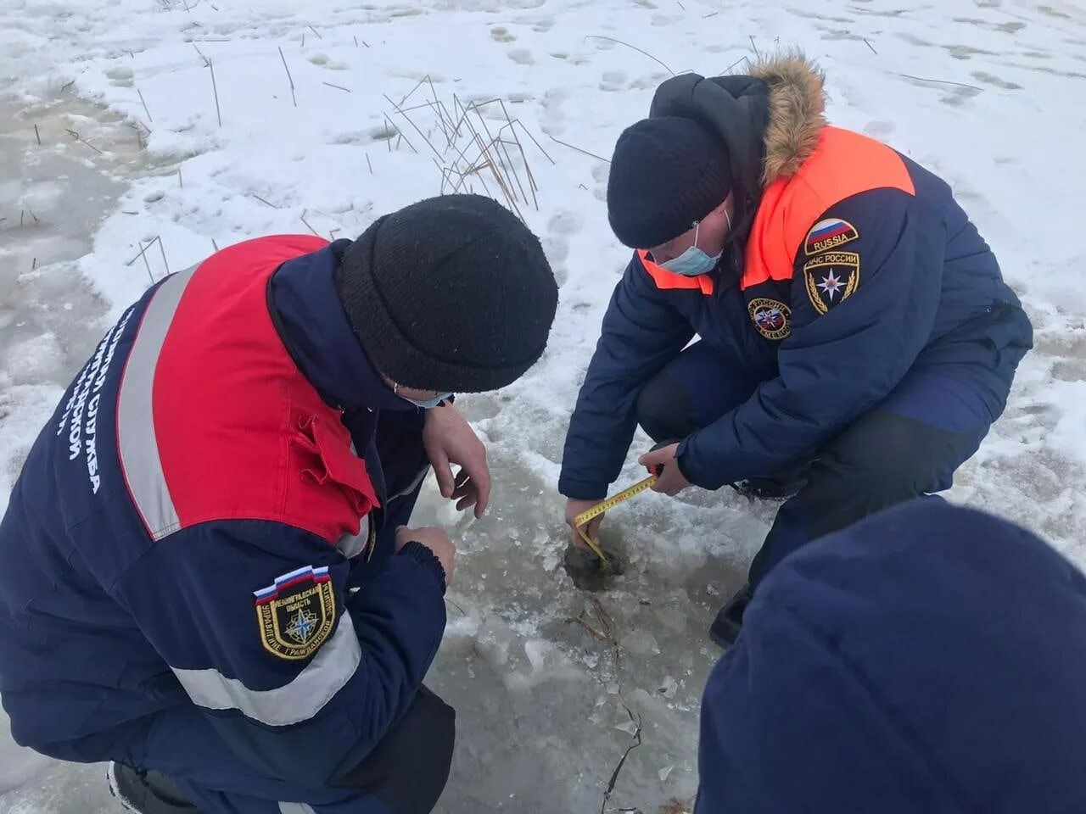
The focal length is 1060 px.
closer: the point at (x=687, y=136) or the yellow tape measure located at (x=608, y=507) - the point at (x=687, y=136)
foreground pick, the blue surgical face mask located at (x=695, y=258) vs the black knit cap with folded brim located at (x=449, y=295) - the black knit cap with folded brim
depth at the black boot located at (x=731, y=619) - 1.77 m
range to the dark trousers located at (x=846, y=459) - 1.65 m
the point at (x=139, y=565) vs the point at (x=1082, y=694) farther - the point at (x=139, y=565)
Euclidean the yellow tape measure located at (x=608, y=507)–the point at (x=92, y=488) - 0.91 m
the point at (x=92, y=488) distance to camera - 1.20 m
